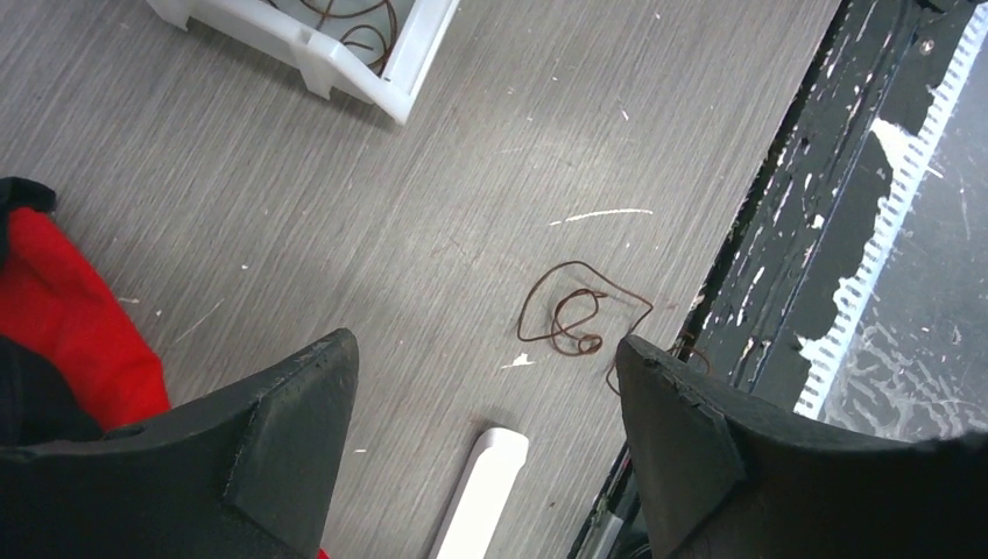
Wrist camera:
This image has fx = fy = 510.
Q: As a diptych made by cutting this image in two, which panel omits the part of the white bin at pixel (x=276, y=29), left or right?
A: Right
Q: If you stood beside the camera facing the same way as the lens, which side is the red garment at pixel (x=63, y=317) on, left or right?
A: Left
